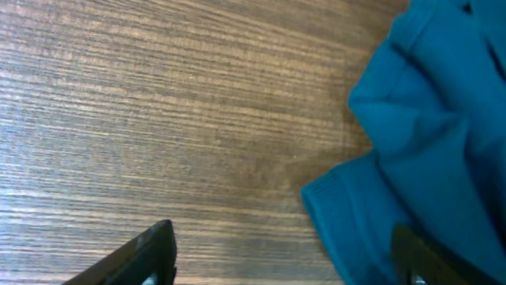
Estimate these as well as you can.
Projected onto the approach axis, the distance from the fingertips to the blue polo shirt at pixel x=475, y=96 comes to 0.07m.
To center the blue polo shirt at pixel x=475, y=96 on the tool axis, the gripper moves 0.09m right and 0.02m up.
